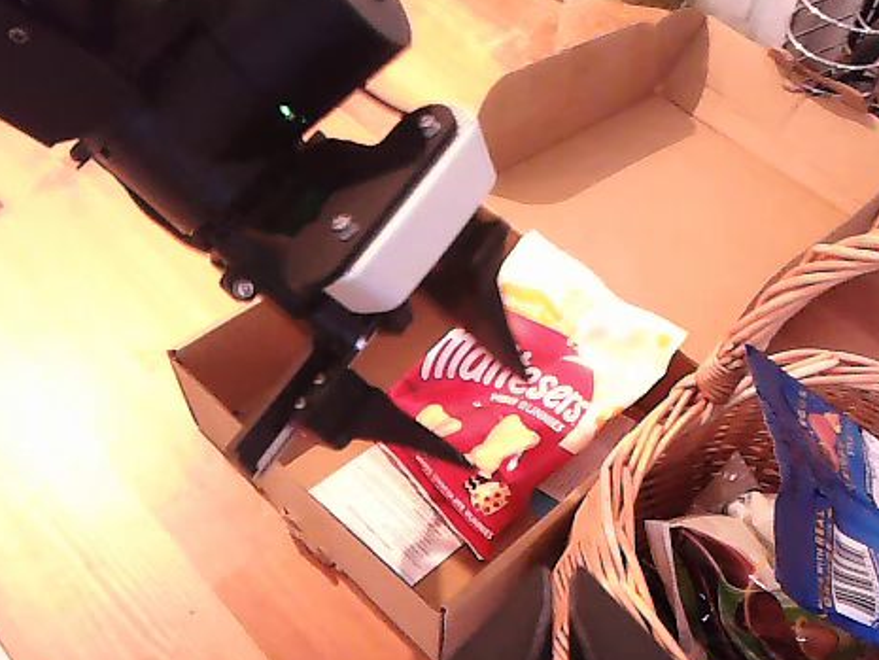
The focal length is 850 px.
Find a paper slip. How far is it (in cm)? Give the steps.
Pixel: (388, 513)
Edges: (343, 466), (435, 567)
Size in pixels = sqrt((435 - 343)^2 + (567 - 466)^2) = 137 px
True size: about 7.8 cm
Depth = focal length * true size / size in pixels = 850 * 7.8 / 137 = 48.4 cm
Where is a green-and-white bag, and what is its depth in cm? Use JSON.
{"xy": [751, 607], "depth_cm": 37.6}
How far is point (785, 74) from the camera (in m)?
0.599
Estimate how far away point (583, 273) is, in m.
0.480
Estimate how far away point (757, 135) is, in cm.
60.5
